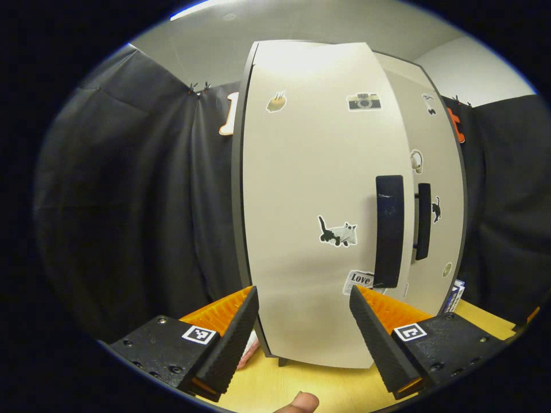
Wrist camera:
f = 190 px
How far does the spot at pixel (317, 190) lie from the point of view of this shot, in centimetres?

23.4 centimetres

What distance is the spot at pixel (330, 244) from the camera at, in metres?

0.230 metres

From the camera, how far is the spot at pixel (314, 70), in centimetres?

22.6 centimetres

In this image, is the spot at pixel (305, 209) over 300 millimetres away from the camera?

no

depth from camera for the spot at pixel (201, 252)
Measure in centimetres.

80.8 centimetres

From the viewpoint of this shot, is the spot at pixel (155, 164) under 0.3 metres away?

no

